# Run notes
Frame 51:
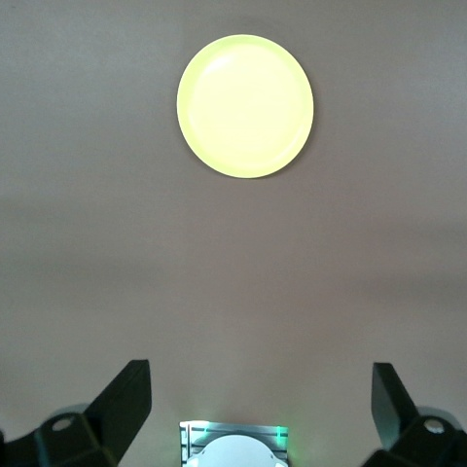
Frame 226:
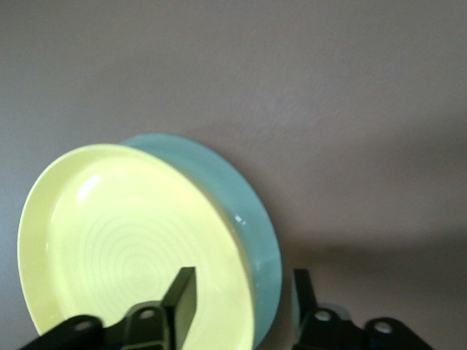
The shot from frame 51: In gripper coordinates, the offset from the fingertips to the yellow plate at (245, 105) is 4.8 centimetres left, 19.6 centimetres up and 38.2 centimetres forward.
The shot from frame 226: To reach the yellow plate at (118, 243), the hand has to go left.
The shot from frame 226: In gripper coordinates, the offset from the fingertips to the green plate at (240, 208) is 0.6 centimetres left, 2.6 centimetres up and 5.5 centimetres forward.
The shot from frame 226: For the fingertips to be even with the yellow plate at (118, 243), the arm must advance 8.1 centimetres.
